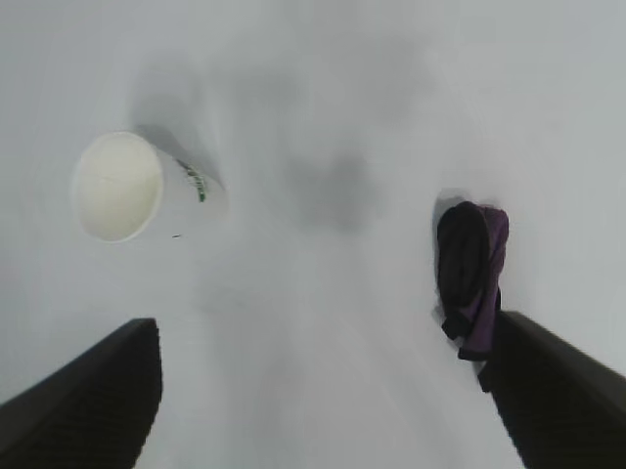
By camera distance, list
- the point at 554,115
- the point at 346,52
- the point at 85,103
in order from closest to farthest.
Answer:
the point at 554,115 → the point at 346,52 → the point at 85,103

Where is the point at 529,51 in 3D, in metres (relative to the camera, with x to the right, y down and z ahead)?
(0.163, -0.132, 0.387)

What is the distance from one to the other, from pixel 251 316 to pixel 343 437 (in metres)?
0.124

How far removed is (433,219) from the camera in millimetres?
396

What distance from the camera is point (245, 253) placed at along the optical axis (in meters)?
0.447

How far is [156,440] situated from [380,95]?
0.364m

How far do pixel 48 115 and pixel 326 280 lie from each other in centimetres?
35.3

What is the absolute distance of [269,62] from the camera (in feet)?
1.502

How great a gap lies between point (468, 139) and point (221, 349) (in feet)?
0.899

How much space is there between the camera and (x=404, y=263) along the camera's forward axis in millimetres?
400

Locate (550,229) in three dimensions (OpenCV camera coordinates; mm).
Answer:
(170, 4, 368)

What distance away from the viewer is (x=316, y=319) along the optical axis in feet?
1.377

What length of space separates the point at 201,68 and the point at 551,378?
0.451 meters

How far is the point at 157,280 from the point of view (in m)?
0.473

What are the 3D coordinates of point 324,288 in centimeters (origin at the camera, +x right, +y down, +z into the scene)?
(0.6, 5.5, 42.0)

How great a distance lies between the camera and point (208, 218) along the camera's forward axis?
0.442m

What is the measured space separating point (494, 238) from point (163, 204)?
233 millimetres

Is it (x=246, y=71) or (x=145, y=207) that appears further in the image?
(x=246, y=71)

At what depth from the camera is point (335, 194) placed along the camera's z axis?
424 millimetres

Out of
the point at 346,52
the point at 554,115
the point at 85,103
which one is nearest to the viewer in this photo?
the point at 554,115

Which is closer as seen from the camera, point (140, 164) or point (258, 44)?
point (140, 164)

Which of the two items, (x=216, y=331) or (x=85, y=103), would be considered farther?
(x=85, y=103)

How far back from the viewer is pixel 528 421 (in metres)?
0.103
